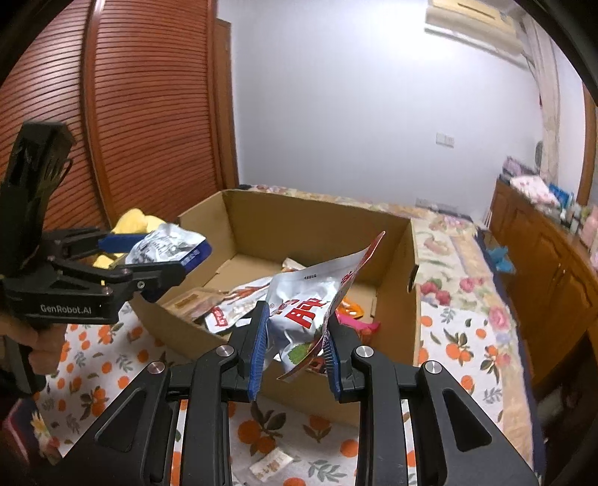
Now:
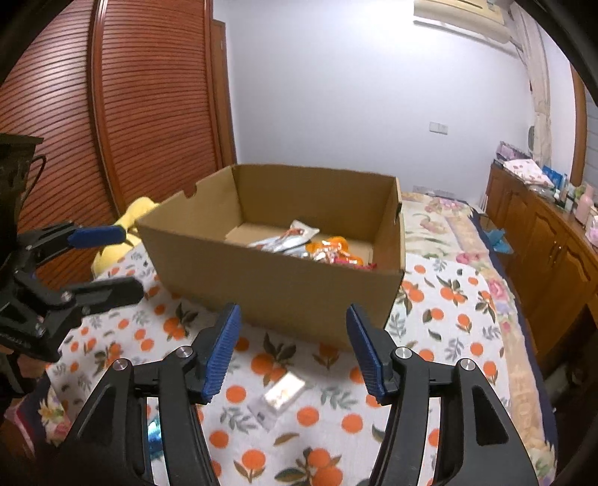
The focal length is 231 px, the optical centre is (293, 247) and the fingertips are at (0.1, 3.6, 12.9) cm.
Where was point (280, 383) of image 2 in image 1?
[267, 456]
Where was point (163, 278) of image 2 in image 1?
[144, 320]
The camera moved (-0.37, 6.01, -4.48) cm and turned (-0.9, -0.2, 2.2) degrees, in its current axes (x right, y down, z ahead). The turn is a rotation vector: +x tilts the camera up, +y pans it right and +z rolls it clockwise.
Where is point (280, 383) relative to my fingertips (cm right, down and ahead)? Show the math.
Match in image 1: (267, 456)
Lens distortion: too large to triangulate
Depth ≈ 18.9 cm
Right of the camera ≈ -1.1 cm
Down from the camera ≈ 12.7 cm
Offset = (right, down, depth) - fingertips = (-1.1, 12.7, 18.9) - (0.1, 3.6, 12.9) = (-1.2, 9.1, 6.0) cm
Between the fingers? no
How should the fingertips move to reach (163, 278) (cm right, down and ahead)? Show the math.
Match in image 1: (144, 320)
Lens distortion: too large to triangulate
Depth ≈ 29.6 cm
Right of the camera ≈ -18.9 cm
Down from the camera ≈ 4.5 cm
Offset = (right, down, depth) - fingertips = (-18.9, 4.5, 29.6) - (0.1, 3.6, 12.9) = (-19.0, 0.9, 16.7) cm
Between the fingers? no
